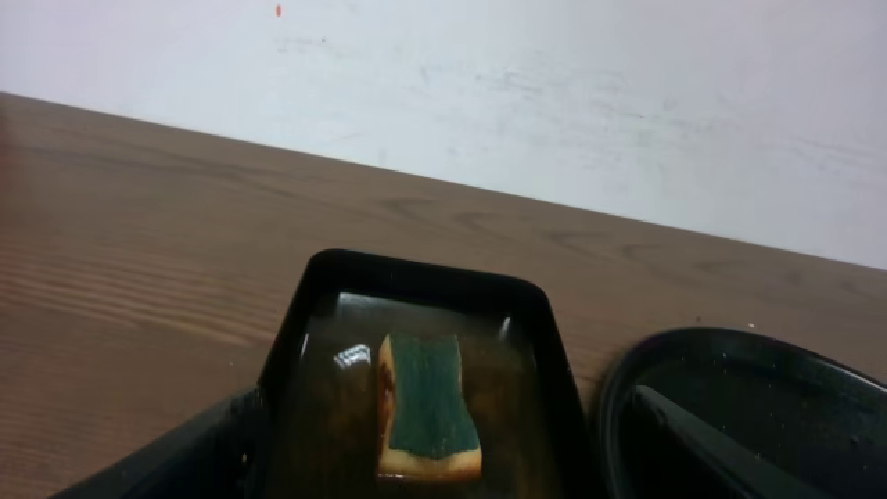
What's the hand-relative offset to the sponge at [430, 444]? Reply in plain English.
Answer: The gripper-frame move from the fingertips to the sponge is 0.8 centimetres to the left, 12.5 centimetres down and 9.8 centimetres forward.
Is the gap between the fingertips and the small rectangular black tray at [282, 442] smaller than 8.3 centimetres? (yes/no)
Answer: No.
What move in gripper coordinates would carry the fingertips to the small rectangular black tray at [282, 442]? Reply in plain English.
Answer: In gripper coordinates, the offset from the fingertips to the small rectangular black tray at [282, 442] is 9.2 centimetres to the left, 13.6 centimetres down and 10.7 centimetres forward.
